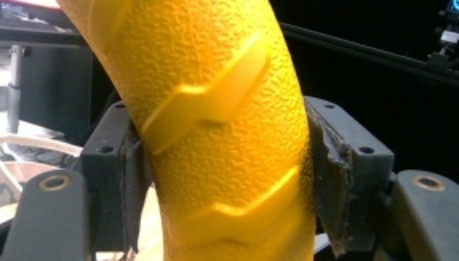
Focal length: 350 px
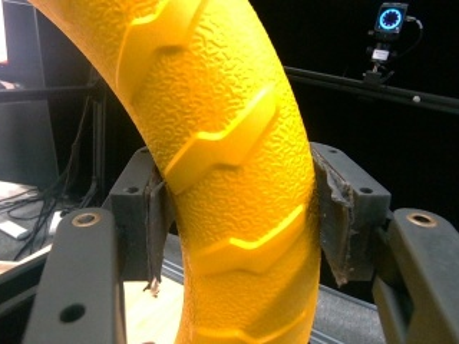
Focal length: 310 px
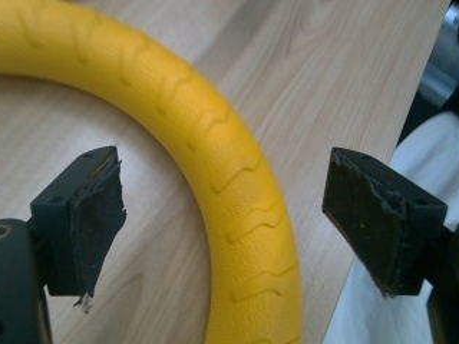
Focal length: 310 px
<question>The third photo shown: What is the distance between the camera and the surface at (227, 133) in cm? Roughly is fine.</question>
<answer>The depth is 15 cm.</answer>
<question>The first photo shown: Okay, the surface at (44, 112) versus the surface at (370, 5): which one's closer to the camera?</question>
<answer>The surface at (370, 5) is closest.</answer>
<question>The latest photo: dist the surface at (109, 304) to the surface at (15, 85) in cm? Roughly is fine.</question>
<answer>About 13 cm, straight-line.</answer>
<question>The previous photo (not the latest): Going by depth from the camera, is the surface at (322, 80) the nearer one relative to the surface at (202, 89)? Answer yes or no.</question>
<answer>No.</answer>
